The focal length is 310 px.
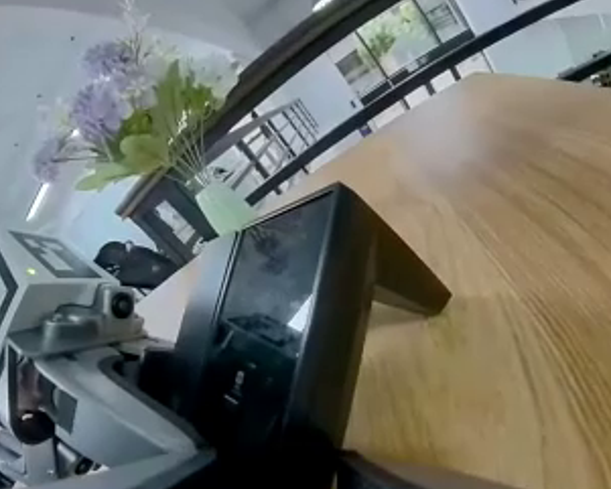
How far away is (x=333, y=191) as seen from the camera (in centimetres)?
11.4

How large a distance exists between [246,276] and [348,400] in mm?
64

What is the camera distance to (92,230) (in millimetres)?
4873

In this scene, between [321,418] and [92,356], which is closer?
[321,418]

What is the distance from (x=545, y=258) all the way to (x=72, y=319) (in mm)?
267

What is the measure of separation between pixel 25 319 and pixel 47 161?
0.20 metres

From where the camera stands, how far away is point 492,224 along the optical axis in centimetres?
20.2

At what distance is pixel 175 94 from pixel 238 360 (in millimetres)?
305

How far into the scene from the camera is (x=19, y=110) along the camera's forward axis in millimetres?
2904

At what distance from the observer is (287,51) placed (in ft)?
1.99

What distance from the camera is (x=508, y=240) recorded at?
0.594ft

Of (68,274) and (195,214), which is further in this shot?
(195,214)

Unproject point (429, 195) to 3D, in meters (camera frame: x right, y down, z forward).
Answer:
(0.116, -0.047, 0.285)

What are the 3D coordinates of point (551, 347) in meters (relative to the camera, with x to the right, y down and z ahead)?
(0.110, 0.041, 0.114)

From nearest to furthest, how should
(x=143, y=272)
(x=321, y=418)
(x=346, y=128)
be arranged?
1. (x=321, y=418)
2. (x=346, y=128)
3. (x=143, y=272)

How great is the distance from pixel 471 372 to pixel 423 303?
4.1 cm

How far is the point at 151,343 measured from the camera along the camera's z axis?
0.19 m

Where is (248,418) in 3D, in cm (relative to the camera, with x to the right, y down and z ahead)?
(-1.9, 6.1, 9.5)

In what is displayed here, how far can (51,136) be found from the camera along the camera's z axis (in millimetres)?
246

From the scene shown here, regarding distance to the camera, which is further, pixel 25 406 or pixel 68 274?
pixel 68 274

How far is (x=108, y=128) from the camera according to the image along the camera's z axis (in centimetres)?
25.8

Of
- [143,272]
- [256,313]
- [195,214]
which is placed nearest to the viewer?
[256,313]

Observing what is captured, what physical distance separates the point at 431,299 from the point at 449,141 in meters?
0.28
